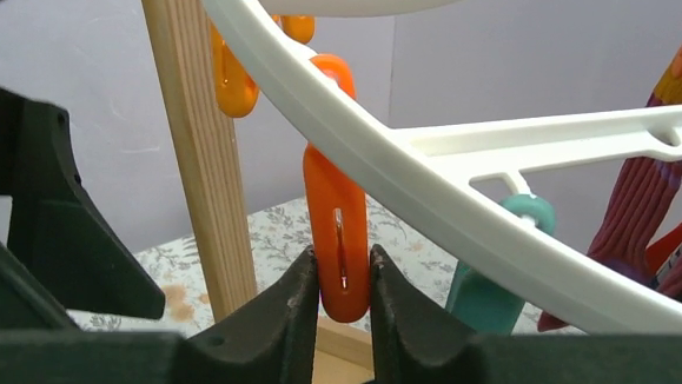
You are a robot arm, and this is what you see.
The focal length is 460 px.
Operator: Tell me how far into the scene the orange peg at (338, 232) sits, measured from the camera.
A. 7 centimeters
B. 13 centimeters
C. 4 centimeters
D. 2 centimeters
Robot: B
